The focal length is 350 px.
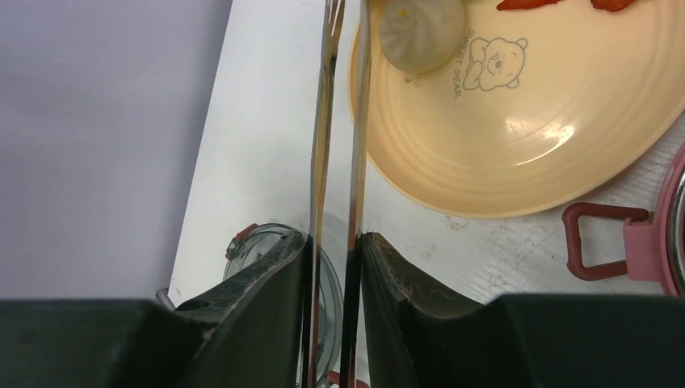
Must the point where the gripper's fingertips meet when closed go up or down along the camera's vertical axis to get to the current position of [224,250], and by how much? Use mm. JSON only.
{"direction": "down", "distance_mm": 53}

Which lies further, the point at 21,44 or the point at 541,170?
the point at 21,44

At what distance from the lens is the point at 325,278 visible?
0.888ft

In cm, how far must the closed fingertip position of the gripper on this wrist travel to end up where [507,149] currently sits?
13.2

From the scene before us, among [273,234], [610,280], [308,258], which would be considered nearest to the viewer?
[308,258]

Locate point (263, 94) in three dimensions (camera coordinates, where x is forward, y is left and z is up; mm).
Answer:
(387, 84, 109)

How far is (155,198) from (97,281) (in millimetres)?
141

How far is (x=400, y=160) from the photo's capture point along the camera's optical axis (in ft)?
0.843

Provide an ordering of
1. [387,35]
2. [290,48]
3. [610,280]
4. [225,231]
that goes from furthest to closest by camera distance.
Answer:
[225,231] > [290,48] > [387,35] > [610,280]

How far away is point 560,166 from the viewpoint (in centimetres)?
19.2

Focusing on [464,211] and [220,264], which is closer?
[464,211]

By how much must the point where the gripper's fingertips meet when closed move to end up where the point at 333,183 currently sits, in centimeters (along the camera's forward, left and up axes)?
(16.7, 0.3, 2.8)

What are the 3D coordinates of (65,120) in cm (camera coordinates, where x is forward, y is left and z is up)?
(38.0, 30.2, 8.1)

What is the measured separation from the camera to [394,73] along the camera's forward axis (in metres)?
0.265

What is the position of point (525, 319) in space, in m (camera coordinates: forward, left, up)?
(0.032, -0.017, -0.012)

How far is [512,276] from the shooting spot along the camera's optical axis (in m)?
0.216

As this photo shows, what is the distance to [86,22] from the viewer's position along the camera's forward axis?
0.357 m

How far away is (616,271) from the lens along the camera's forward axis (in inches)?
6.71

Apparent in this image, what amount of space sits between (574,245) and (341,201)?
0.590 ft

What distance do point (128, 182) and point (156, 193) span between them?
0.040m

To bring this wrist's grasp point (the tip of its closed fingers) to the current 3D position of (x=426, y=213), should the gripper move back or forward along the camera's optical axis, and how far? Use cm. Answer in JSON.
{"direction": "forward", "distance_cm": 10.6}

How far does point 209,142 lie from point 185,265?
0.607 ft

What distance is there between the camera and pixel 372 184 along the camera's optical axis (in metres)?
0.287

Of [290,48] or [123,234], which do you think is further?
[123,234]

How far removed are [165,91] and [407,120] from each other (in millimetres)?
332

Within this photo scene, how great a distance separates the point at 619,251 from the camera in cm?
18.2
